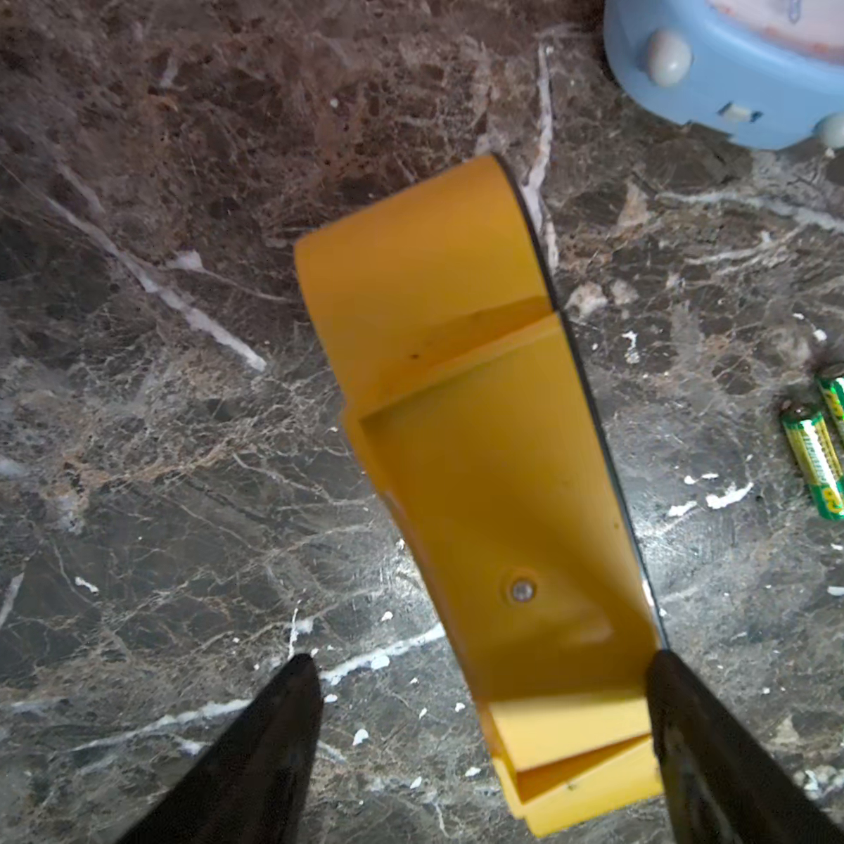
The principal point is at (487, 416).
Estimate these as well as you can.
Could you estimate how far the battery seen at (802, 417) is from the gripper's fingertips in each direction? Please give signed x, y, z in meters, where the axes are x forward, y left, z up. (0.095, -0.130, 0.048)
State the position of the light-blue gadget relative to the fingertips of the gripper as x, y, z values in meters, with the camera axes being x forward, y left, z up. (0.036, -0.068, 0.138)
